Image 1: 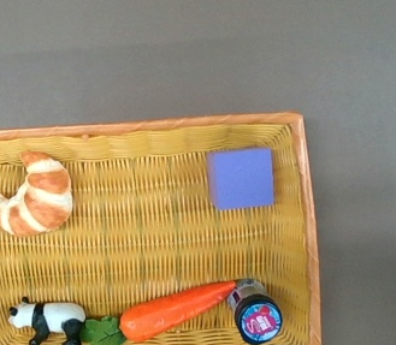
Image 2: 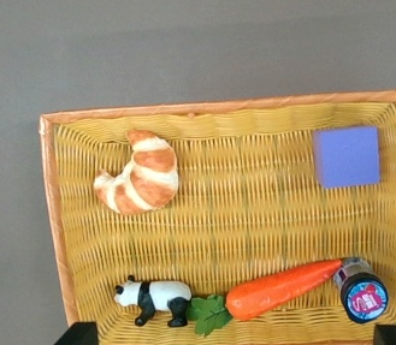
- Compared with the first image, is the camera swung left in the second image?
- yes
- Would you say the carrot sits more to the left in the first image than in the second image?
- yes
